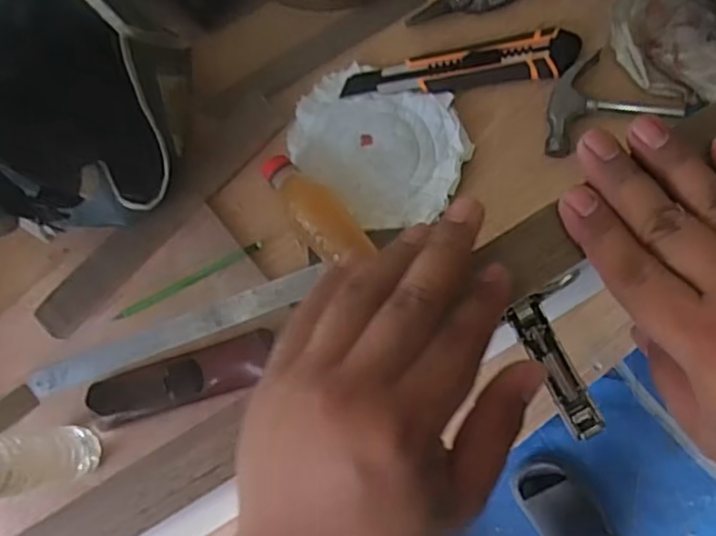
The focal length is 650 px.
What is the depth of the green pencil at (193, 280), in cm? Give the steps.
Opposite edges: (114, 319), (261, 243)
Real size across the view ≈ 16.5 cm
Size in pixels = √((261 − 114)² + (319 − 243)²) = 165 px
Depth = focal length × real size / size in pixels = 650 × 16.5 / 165 = 65.0 cm
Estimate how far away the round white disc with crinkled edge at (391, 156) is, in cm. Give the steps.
Opposite edges: (286, 146), (473, 146)
Real size across the view ≈ 18.5 cm
Size in pixels = 473 − 286 = 187 px
Depth = focal length × real size / size in pixels = 650 × 18.5 / 187 = 64.3 cm
